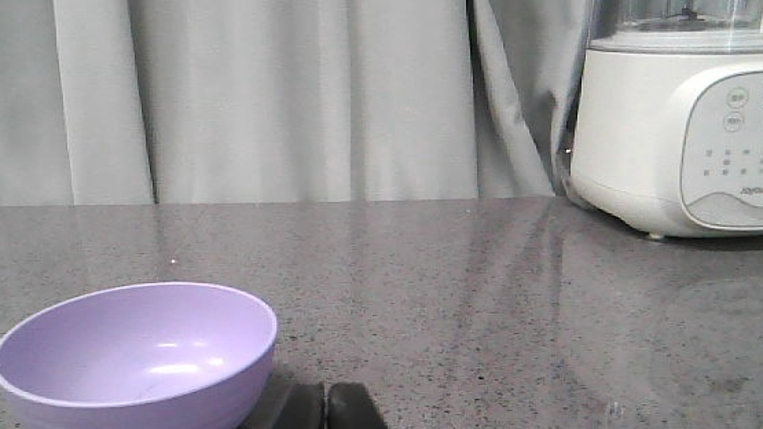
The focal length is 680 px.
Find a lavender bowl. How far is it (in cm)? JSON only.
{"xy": [125, 378], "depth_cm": 37.9}
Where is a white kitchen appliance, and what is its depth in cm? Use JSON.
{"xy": [672, 121], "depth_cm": 57.0}
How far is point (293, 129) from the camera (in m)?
0.78
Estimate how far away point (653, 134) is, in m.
0.59
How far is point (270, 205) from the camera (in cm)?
78.6
